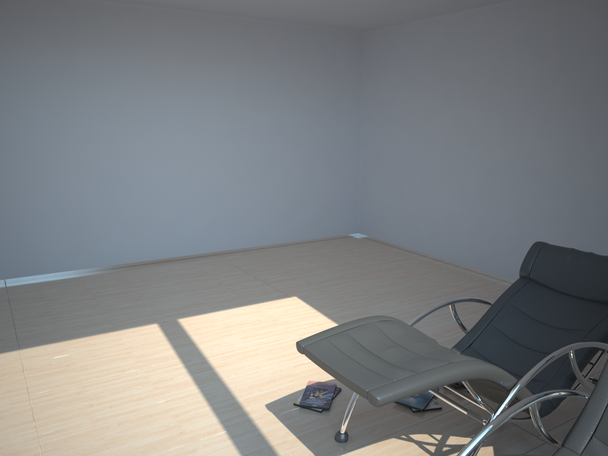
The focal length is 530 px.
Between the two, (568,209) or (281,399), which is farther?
(568,209)

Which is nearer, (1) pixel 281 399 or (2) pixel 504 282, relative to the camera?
(1) pixel 281 399

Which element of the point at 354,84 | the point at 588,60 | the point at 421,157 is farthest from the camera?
the point at 354,84

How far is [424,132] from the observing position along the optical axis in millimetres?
6610

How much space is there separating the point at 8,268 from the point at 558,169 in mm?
5710

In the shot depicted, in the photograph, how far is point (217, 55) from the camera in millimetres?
6346

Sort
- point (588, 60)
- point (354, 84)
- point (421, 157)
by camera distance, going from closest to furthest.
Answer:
point (588, 60) → point (421, 157) → point (354, 84)

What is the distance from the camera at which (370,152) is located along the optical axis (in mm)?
7560

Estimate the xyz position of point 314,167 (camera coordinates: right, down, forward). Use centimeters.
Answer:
(15, -85, 736)

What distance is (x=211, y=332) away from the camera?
434cm

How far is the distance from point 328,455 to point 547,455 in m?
1.16

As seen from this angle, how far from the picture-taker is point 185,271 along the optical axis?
6.05 m

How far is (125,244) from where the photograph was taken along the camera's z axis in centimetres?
616

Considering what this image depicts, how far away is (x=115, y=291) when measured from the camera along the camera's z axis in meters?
5.35

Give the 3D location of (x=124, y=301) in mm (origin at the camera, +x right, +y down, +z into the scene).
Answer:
(-1726, 704, 5059)

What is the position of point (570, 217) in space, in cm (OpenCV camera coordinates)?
(258, -10, 508)

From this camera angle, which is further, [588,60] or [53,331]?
[588,60]

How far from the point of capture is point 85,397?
131 inches

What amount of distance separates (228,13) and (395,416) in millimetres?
4984

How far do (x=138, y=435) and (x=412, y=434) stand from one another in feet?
5.03

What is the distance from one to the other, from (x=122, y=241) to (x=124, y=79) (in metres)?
1.84

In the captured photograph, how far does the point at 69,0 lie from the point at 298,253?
3.86m

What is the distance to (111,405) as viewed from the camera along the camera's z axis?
3.24 m
